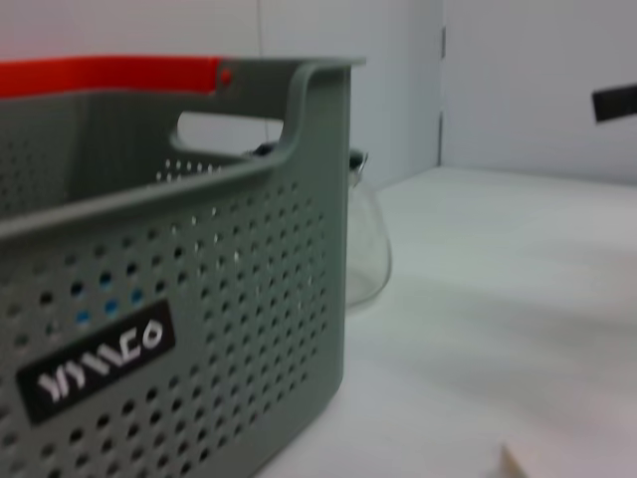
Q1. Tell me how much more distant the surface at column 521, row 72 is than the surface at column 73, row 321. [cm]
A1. 67.8 centimeters

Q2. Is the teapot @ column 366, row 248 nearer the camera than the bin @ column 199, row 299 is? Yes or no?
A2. no

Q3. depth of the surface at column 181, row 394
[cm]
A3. 24.0 centimeters

